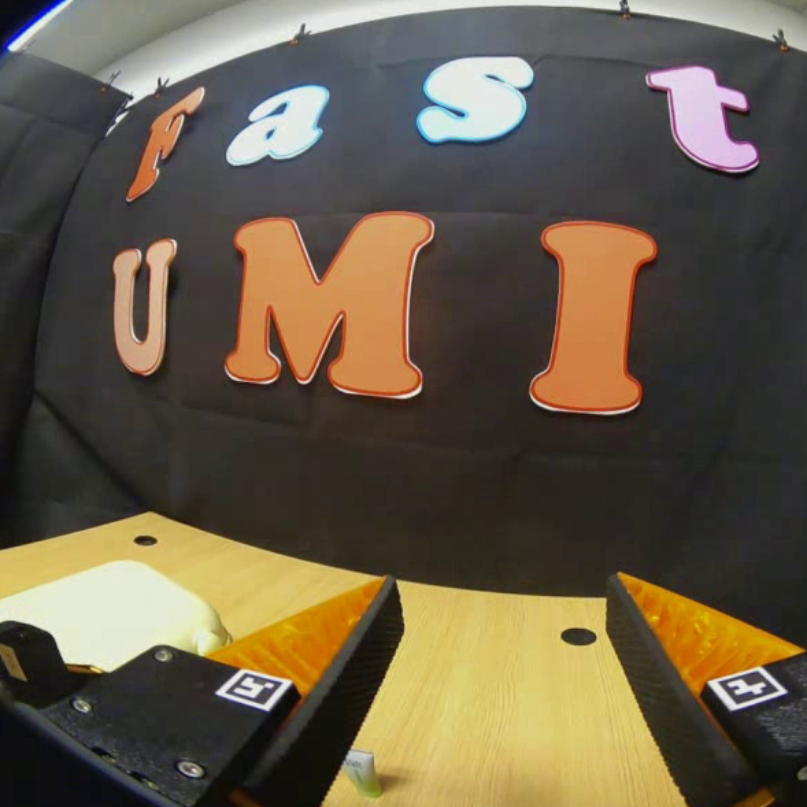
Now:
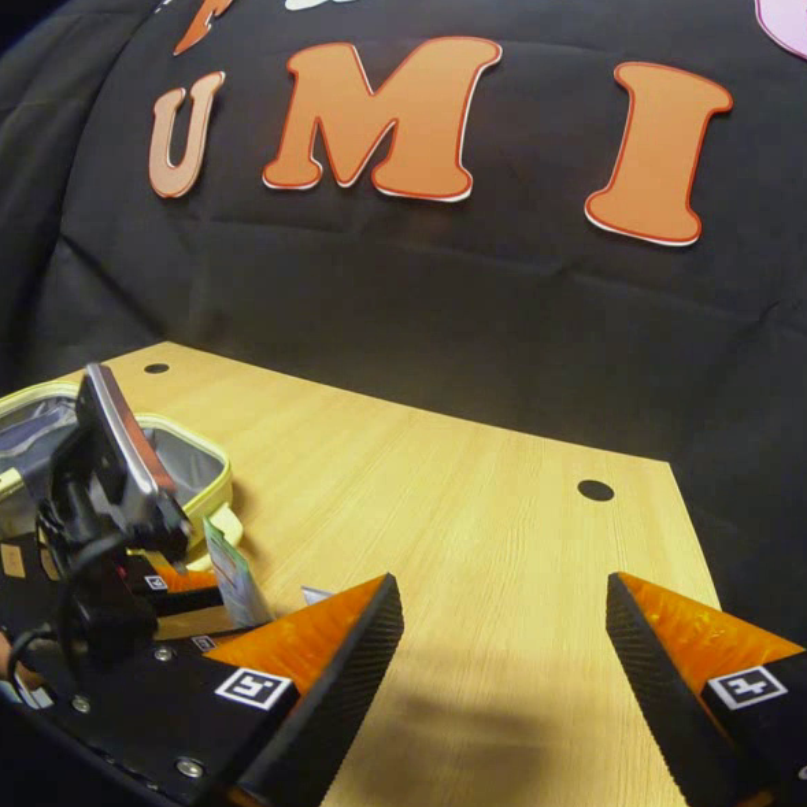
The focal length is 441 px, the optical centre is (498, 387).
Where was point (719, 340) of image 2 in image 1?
[675, 487]
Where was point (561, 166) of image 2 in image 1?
[501, 348]
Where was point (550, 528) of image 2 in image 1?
[538, 673]
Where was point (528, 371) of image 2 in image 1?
[499, 543]
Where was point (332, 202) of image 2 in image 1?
[293, 397]
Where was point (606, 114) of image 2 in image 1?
[538, 287]
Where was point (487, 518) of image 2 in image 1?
[481, 683]
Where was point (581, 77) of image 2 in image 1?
[511, 246]
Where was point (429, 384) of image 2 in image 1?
[408, 560]
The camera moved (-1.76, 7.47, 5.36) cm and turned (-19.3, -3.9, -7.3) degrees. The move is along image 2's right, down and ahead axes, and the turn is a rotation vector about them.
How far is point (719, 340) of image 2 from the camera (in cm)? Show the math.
Match in image 1: (675, 487)
Lens distortion: too large to triangulate
Estimated depth ≈ 57.9 cm
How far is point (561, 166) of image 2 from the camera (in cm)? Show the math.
Match in image 1: (501, 348)
Lens distortion: too large to triangulate
Estimated depth ≈ 51.6 cm
